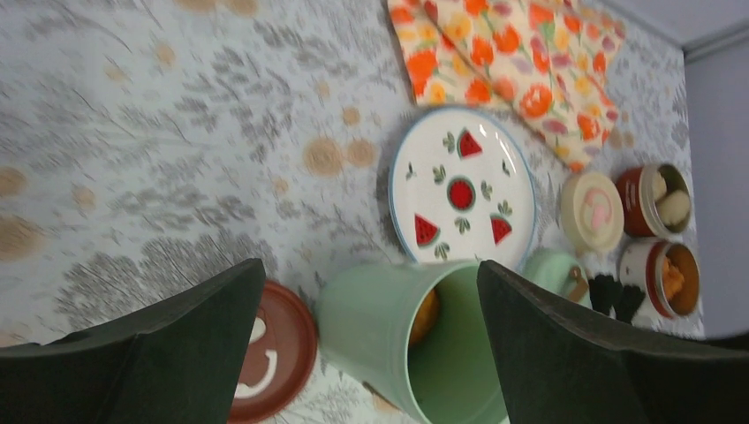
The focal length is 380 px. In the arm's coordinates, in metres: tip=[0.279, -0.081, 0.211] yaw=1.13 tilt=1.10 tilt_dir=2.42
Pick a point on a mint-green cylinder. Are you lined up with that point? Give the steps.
Mint-green cylinder: at (371, 327)
Going straight down, the gripper lands at: (261, 269)
Error right in the picture: about 0.049 m
Error up in the picture: about -0.038 m
Picture right, in the arm's axes = (cos(yaw), sin(yaw)) = (cos(1.13), sin(1.13)) = (0.427, 0.904)
Picture up, in the arm's axes = (-sin(yaw), cos(yaw)) = (-0.904, 0.427)
Move = error right * picture right + error up * picture up = 0.049 * (0.427, 0.904) + (-0.038) * (-0.904, 0.427) = (0.055, 0.028) m
Target = tip + move = (0.279, -0.081) + (0.055, 0.028) = (0.334, -0.053) m
Length of the move = sqrt(0.055^2 + 0.028^2) = 0.062 m
Lined up (within 0.02 m)? 0.062 >= 0.02, so no
